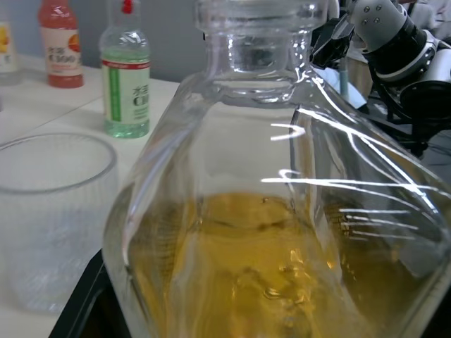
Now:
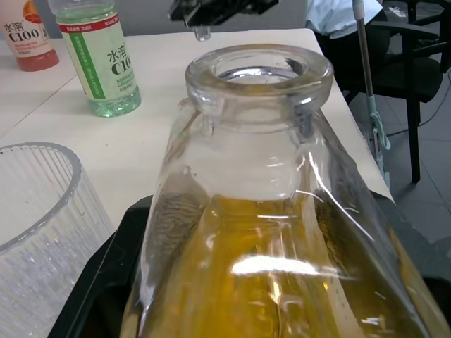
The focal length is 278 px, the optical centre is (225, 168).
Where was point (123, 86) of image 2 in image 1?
[138, 116]
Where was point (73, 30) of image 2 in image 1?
[113, 66]
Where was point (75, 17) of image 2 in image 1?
[116, 56]
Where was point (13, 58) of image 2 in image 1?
[44, 73]
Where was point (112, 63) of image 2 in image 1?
[134, 96]
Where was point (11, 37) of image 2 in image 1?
[51, 58]
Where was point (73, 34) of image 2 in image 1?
[112, 68]
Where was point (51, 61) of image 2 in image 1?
[76, 83]
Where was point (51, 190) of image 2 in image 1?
[82, 171]
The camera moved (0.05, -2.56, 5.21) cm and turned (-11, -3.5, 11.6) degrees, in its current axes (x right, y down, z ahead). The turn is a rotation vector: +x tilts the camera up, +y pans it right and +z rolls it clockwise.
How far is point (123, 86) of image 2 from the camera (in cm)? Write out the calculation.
In image 1: (138, 116)
Lens distortion: small
Corrected for the turn = (138, 116) rotated by (11, 3.5, -11.6) degrees = (138, 78)
Shift in x = 138 - 123 = 15 px
Pixels from centre = 138 - 225 = -87 px
Depth = (focal length * move right - pixels from centre * move ahead) / shift = (278 * 0.05 - (-87) * 5.21) / 15 = (13.9 - (-453.27)) / 15 = 467.17 / 15 = 31.1 cm
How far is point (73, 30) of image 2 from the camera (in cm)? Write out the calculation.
In image 1: (113, 66)
Lens distortion: small
Corrected for the turn = (113, 66) rotated by (11, 3.5, -11.6) degrees = (99, 30)
Shift in x = 99 - 73 = 26 px
Pixels from centre = 99 - 225 = -126 px
Depth = (focal length * move right - pixels from centre * move ahead) / shift = (278 * 0.05 - (-126) * 5.21) / 26 = (13.9 - (-656.46)) / 26 = 670.36 / 26 = 25.8 cm
